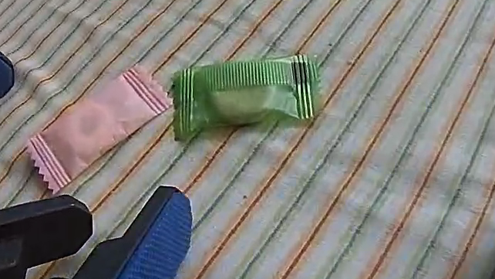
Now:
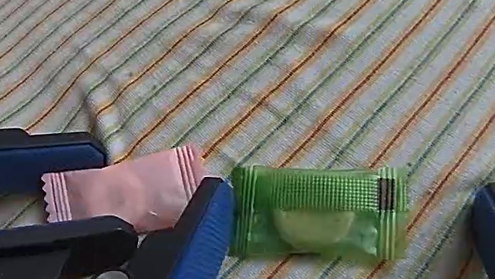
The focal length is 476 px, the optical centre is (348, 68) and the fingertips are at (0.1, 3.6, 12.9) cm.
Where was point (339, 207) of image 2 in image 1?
[263, 83]
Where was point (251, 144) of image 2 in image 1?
[201, 48]
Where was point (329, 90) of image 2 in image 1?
[260, 3]
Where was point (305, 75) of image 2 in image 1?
out of view
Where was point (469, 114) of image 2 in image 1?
[376, 5]
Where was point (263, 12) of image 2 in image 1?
out of view
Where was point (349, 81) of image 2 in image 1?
out of view
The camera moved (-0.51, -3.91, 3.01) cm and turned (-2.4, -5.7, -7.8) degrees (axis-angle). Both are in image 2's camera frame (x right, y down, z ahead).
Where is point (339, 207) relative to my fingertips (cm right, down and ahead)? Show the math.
In image 1: (263, 83)
Lens distortion: small
Corrected for the turn = (263, 83) rotated by (2.4, 5.7, 7.8) degrees = (311, 55)
Parallax in y = 55 - 207 = -152 px
Pixels from centre = 55 - 68 = -13 px
Depth = (focal length · move down - pixels from centre · move ahead) / parallax = (476 · (-3.91) - (-13) · 3.01) / (-152) = (-1861.16 - (-39.13)) / (-152) = -1822.03 / (-152) = 12.0 cm
Right of the camera = (x - centre x) · depth / focal length = (339 - 348) · 12.0 / 476 = -0.2 cm
Down from the camera = (y - centre y) · depth / focal length = (207 - 68) · 12.0 / 476 = 3.5 cm
Offset = (right, down, depth) - fingertips = (-0.2, 3.5, 12.0) - (0.1, 3.6, 12.9) = (-0.3, -0.1, -0.9) cm
Is that point where the fingertips would close? yes
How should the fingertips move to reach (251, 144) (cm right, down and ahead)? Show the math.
In image 1: (201, 48)
Lens distortion: small
Corrected for the turn = (201, 48) rotated by (2.4, 5.7, 7.8) degrees = (256, 13)
Parallax in y = 13 - 144 = -131 px
Pixels from centre = 13 - 68 = -55 px
Depth = (focal length · move down - pixels from centre · move ahead) / parallax = (476 · (-3.91) - (-55) · 3.01) / (-131) = (-1861.16 - (-165.55)) / (-131) = -1695.61 / (-131) = 12.9 cm
Right of the camera = (x - centre x) · depth / focal length = (251 - 348) · 12.9 / 476 = -2.6 cm
Down from the camera = (y - centre y) · depth / focal length = (144 - 68) · 12.9 / 476 = 2.1 cm
Offset = (right, down, depth) - fingertips = (-2.6, 2.1, 12.9) - (0.1, 3.6, 12.9) = (-2.7, -1.5, 0.0) cm
Is that point where the fingertips would close? maybe
